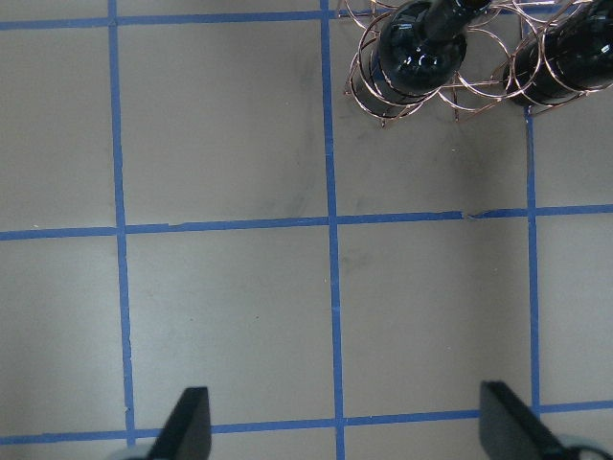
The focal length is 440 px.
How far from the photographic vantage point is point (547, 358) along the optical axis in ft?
1.75

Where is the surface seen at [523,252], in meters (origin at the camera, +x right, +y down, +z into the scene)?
(0.252, 0.031, 0.529)

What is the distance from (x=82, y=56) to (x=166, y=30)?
9.9cm

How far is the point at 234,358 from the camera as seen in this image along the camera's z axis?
51.9cm

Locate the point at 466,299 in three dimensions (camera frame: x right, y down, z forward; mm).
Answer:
(184, 86, 528)

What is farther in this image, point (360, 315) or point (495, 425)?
point (360, 315)

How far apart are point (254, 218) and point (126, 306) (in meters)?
0.18

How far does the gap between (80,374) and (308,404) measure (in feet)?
0.88

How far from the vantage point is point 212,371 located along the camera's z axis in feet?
1.70

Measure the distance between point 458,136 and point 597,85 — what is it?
15.2 centimetres

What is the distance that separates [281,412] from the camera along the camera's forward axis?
52.3 cm

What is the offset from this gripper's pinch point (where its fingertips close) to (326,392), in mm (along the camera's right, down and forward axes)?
(6, 136, 365)

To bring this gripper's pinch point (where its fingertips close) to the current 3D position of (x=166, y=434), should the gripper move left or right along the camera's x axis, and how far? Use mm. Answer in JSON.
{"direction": "left", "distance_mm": 48}

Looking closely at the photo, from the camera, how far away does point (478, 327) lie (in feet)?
1.74

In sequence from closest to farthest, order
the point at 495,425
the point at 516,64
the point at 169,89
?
the point at 495,425 < the point at 516,64 < the point at 169,89

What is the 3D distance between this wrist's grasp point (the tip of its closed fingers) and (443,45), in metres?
0.27

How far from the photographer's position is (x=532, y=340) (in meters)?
0.53

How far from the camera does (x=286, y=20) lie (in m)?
0.51

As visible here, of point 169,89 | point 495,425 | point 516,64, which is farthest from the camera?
point 169,89

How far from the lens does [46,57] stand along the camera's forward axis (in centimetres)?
50.0

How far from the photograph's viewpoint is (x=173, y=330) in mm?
515

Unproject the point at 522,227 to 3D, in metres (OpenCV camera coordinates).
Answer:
(0.251, 0.001, 0.528)

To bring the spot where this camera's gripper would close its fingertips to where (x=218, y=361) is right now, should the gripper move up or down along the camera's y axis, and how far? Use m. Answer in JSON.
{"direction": "down", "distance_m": 0.098}

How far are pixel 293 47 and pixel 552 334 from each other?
1.509 ft

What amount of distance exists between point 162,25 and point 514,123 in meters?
0.42

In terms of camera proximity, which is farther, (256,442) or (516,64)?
(256,442)

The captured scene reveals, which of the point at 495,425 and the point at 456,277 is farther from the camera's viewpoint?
the point at 456,277
